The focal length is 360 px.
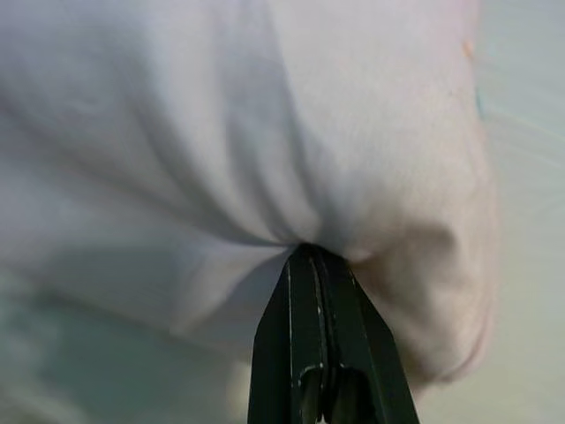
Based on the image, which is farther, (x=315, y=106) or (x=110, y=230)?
(x=110, y=230)

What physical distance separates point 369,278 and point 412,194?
2.5 cm

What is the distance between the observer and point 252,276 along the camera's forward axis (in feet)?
0.330

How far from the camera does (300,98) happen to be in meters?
0.077

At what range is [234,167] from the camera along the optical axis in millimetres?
80

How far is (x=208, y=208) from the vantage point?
8.9 cm

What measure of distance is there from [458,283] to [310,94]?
57mm

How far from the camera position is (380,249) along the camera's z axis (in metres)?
0.082

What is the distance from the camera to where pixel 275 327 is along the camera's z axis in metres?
0.072

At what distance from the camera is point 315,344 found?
0.221ft

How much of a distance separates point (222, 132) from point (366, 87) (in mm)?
33

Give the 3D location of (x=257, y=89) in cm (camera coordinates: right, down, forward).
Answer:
(-0.5, -2.5, 7.5)

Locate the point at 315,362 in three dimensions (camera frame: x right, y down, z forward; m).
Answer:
(0.006, 0.027, 0.064)

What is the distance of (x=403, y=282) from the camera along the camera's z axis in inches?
3.30

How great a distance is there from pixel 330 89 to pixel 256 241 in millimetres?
41

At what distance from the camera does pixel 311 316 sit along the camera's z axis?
73 millimetres

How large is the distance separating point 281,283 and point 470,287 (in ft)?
0.160

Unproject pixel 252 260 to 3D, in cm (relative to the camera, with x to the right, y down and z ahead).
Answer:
(-0.8, 1.4, 9.8)
